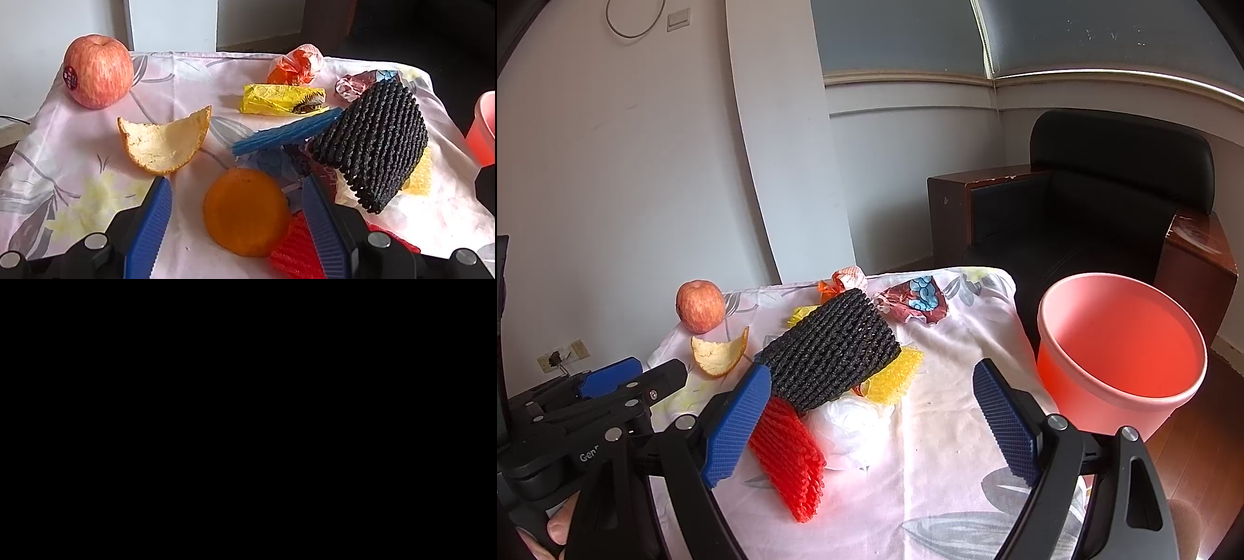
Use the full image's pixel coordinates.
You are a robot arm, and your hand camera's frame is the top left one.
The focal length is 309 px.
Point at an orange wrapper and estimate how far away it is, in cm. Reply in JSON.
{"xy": [296, 65], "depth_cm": 34.4}
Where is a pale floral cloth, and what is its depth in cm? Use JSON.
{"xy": [81, 191], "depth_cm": 23.6}
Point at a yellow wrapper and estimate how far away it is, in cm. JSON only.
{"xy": [281, 99], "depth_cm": 32.8}
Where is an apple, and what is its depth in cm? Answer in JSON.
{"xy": [99, 72], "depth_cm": 29.2}
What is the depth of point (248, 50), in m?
1.361
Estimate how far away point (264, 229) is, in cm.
20.5
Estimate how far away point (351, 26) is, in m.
0.826
